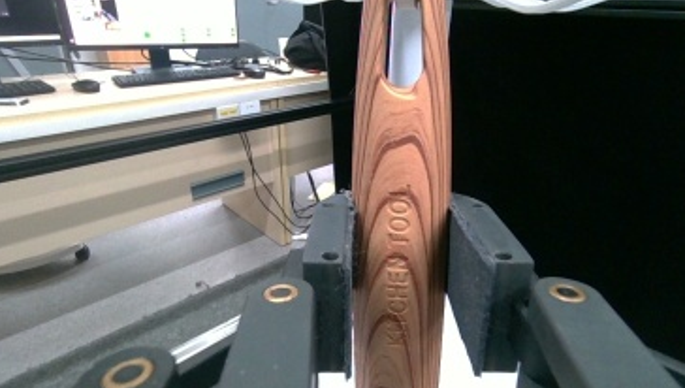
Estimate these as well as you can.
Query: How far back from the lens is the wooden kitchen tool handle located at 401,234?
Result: 9.5 centimeters
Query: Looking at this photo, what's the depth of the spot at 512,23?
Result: 102.8 centimeters
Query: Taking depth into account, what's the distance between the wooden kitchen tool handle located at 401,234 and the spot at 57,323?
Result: 170.9 centimeters
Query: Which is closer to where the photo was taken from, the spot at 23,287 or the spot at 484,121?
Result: the spot at 484,121
